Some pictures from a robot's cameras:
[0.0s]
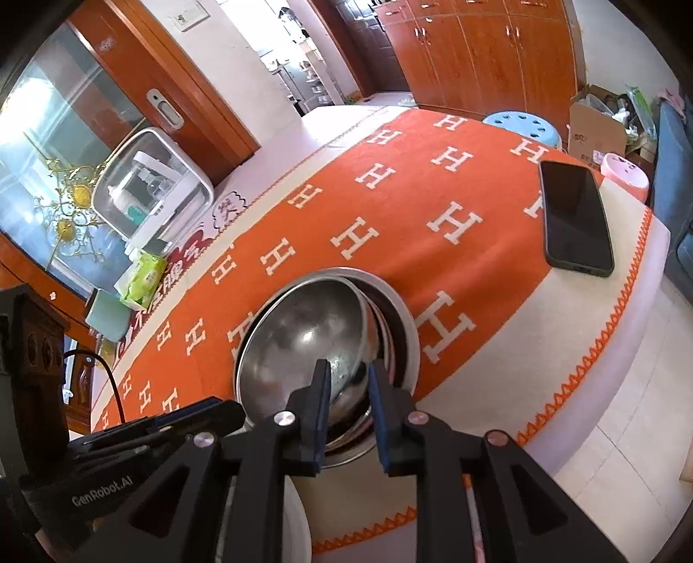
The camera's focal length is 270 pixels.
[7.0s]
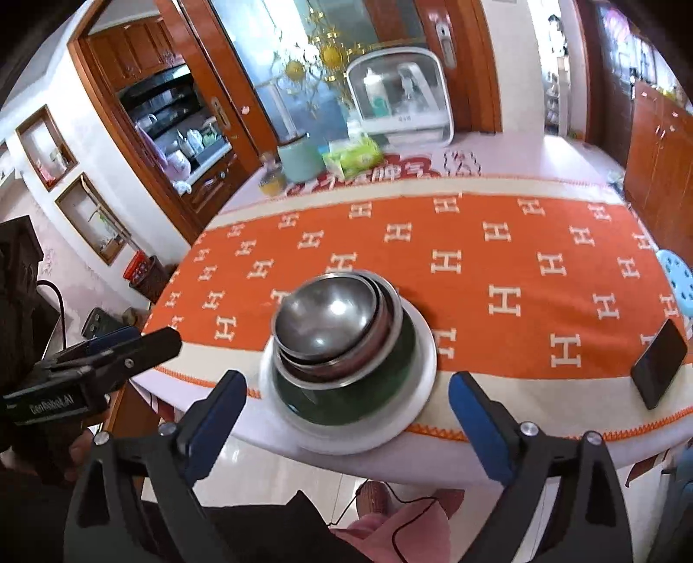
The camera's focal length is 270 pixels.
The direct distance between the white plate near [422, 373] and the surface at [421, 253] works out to 0.202 meters.
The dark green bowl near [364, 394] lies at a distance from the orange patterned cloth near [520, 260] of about 0.303 meters.
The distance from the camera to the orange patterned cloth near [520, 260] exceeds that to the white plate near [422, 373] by 0.062 meters.
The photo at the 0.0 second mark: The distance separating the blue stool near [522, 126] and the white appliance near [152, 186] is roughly 1.193 meters.
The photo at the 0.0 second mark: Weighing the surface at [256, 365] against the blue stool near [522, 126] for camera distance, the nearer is the surface at [256, 365].
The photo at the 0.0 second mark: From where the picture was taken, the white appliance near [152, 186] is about 0.476 meters away.
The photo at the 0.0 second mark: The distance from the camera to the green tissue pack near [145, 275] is 0.479 meters.
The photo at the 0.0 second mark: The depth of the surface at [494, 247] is 0.214 meters.
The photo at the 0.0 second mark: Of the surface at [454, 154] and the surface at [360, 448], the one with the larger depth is the surface at [454, 154].
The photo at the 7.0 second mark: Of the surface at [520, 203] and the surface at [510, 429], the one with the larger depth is the surface at [520, 203].
